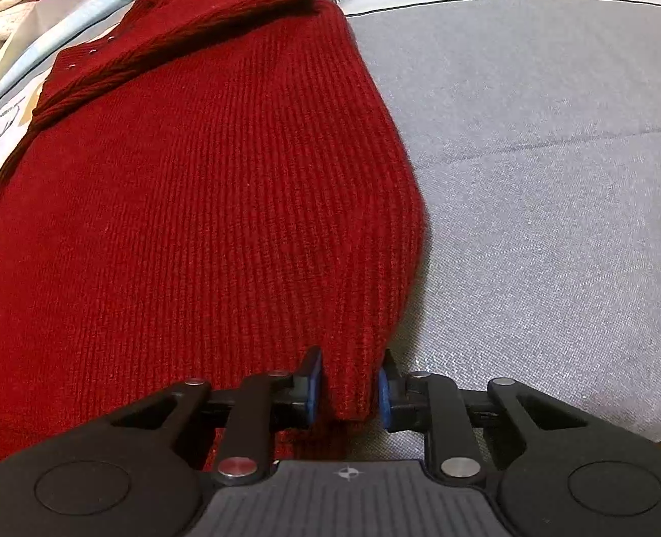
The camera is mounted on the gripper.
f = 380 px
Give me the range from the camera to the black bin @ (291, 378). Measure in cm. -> This image doesn't seem to have a black bin in it.
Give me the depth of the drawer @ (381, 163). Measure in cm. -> I can't tell, because I don't see any drawer.
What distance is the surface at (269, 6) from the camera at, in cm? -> 29.5 centimeters
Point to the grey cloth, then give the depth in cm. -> (582, 206), 17.4 centimeters
